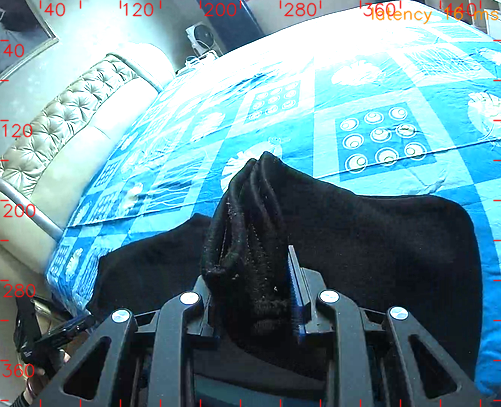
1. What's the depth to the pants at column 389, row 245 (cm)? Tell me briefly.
Its depth is about 18.3 centimeters.
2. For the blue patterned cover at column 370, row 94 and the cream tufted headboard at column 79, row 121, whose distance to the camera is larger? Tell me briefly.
Probably the cream tufted headboard.
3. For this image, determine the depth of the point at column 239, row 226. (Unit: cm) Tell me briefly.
About 11.6 centimeters.
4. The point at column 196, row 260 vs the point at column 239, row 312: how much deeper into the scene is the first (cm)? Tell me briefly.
Looks like 22.4 centimeters.
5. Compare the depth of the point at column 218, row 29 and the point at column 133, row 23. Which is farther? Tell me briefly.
The point at column 218, row 29 is the farther one.
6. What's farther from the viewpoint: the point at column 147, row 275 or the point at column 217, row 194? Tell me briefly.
The point at column 217, row 194 is deeper.
